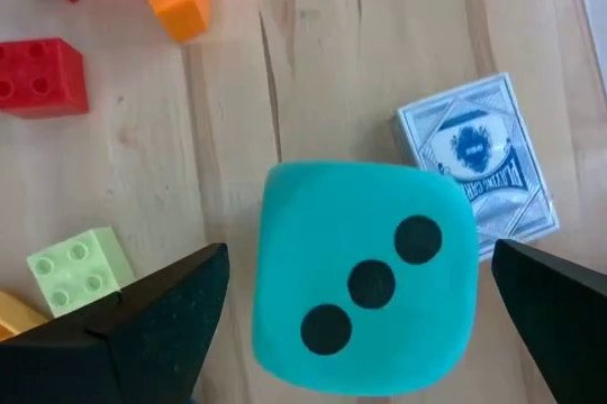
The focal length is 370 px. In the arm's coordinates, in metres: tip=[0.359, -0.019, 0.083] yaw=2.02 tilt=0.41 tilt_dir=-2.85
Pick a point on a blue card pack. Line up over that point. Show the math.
Blue card pack: pixel (479, 156)
Where the gripper would land: (341, 241)
Error right in the image: about 0.074 m
Error up in the image: about 0.047 m
Image right, in the arm's axes = (cos(yaw), sin(yaw)) = (cos(2.02), sin(2.02)) = (-0.434, 0.901)
Image up, in the arm's axes = (-sin(yaw), cos(yaw)) = (-0.901, -0.434)
Move = error right * image right + error up * image up = 0.074 * (-0.434, 0.901) + 0.047 * (-0.901, -0.434) = (-0.074, 0.046) m
New position = tip + move = (0.359, -0.019) + (-0.074, 0.046) = (0.285, 0.027) m
Length of the move = sqrt((-0.074)^2 + 0.046^2) = 0.087 m
Lined up before moving (within 0.02 m)? 0.087 >= 0.02, so no
